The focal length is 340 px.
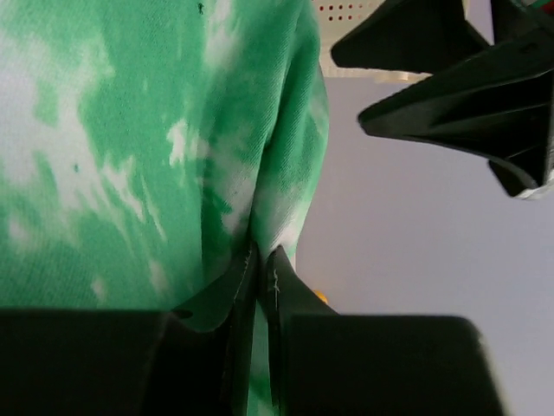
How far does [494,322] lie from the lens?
679mm

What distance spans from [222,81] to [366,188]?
1.800 ft

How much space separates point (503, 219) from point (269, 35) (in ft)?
2.153

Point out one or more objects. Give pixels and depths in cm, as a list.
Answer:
- green cloth [131,130]: 10.5 cm

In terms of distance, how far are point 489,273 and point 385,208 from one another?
0.242m

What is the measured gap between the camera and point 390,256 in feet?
2.225

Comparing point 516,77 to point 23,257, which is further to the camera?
point 516,77

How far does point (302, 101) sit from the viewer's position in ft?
0.447

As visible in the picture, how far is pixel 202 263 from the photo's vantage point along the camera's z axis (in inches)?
5.30

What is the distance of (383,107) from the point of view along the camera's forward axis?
16.2 cm

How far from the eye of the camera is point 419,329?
0.110 feet

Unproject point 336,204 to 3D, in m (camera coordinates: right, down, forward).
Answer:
(0.115, -0.016, 0.663)

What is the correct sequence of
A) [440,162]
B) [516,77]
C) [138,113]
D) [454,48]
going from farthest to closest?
[440,162]
[454,48]
[516,77]
[138,113]

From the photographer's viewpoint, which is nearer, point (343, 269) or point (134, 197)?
point (134, 197)

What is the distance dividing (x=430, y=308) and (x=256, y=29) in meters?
0.705

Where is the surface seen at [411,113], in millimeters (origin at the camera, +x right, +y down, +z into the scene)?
(64, -47, 160)

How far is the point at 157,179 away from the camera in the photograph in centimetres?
11.5

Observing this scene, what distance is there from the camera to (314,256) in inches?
27.58
